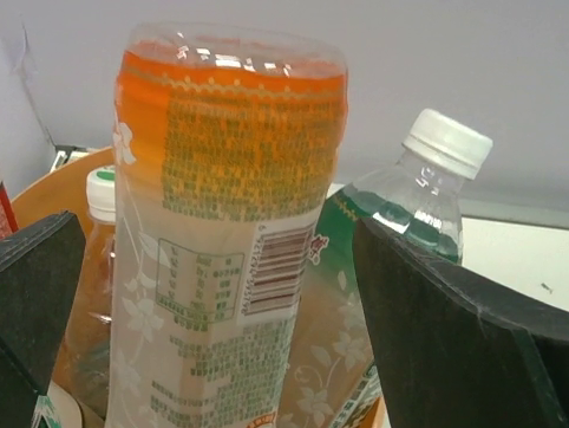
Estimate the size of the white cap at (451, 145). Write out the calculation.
Physical size ≈ 2.7 cm
Endpoints: (414, 126), (482, 161)
Size in pixels = √((482 − 414)² + (161 − 126)²) = 76 px
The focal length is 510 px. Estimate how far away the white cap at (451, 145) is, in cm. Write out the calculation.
Distance = focal length × physical size / size in pixels = 510 × 2.7 / 76 = 18.1 cm
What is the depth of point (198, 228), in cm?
12.6
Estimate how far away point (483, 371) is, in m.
0.071
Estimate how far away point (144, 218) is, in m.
0.132
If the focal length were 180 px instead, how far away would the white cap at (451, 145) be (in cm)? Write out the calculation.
Distance = focal length × physical size / size in pixels = 180 × 2.7 / 76 = 6.4 cm
